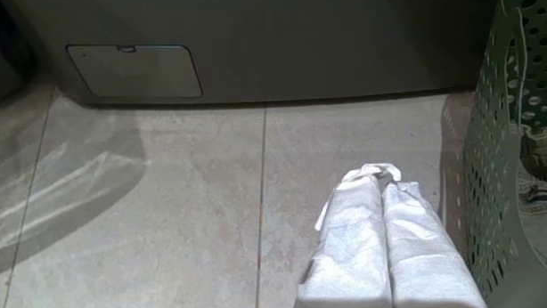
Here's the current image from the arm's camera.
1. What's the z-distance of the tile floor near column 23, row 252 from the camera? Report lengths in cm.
It's 79.6 cm away.
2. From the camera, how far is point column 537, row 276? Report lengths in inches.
It's roughly 17.1 in from the lens.
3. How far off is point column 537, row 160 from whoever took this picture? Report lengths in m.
Estimated at 0.720 m.
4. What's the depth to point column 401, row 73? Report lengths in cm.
The camera is 82.5 cm from point column 401, row 73.
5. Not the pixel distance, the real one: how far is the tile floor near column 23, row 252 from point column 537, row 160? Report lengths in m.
Straight line: 0.692 m.
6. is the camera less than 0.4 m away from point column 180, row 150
no
